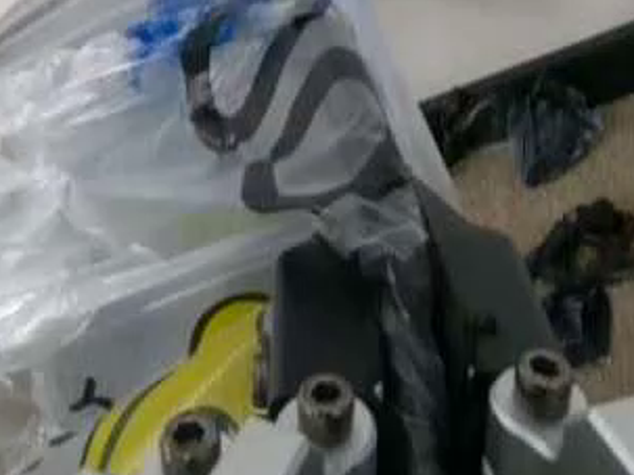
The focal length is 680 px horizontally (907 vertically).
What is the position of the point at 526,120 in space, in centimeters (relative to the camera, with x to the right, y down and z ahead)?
(16.7, -7.1, 54.7)

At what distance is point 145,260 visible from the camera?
0.494 ft

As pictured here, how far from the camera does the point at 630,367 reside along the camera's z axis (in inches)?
17.37

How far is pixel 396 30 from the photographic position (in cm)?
53.8

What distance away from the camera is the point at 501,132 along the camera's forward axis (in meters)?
0.566

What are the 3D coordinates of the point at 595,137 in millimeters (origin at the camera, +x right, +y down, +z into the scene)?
(217, -59, 533)

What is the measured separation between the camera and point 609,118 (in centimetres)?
53.8

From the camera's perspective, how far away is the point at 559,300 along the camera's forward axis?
0.483 meters

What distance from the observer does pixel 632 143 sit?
1.702ft

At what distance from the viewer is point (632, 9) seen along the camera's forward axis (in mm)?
503

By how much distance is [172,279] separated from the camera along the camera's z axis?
0.492 ft

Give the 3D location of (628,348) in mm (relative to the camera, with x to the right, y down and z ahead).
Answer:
(204, 54, 449)
